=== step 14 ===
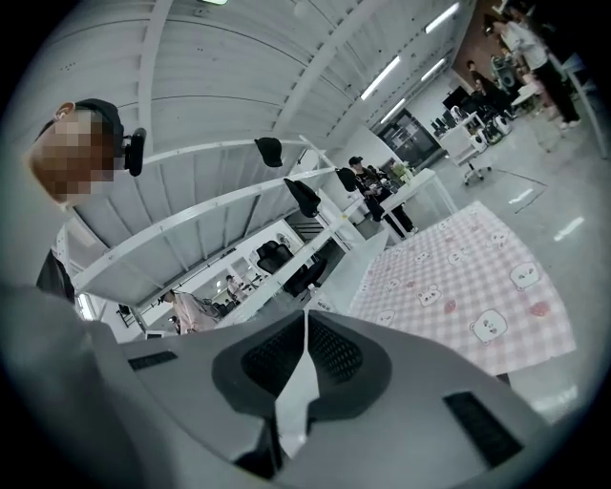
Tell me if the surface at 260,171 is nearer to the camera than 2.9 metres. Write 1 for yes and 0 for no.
1
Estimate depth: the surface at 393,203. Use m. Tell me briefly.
The camera depth at the surface at 393,203 is 1.38 metres.
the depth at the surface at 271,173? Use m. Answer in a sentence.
From the viewpoint of this photo, the surface at 271,173 is 1.45 metres away.
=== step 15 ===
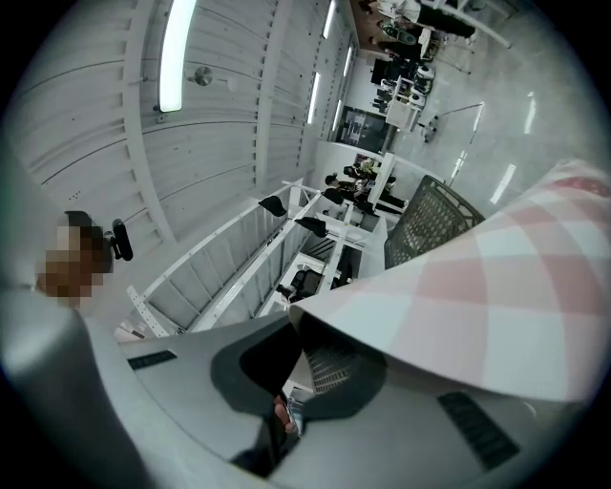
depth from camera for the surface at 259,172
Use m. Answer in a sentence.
The surface at 259,172 lies at roughly 2.40 metres from the camera.
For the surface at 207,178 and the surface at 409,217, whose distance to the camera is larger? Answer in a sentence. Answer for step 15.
Between the surface at 409,217 and the surface at 207,178, the one that lies farther from the camera is the surface at 207,178.
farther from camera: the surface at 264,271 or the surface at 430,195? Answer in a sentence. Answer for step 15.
Depth comparison of the surface at 264,271 and the surface at 430,195: the farther is the surface at 264,271.
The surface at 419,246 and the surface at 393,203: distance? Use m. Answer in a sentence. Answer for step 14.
Between the surface at 419,246 and the surface at 393,203, the distance is 0.95 metres.
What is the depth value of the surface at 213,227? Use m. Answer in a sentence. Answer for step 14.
The range from the camera to the surface at 213,227 is 0.72 metres.
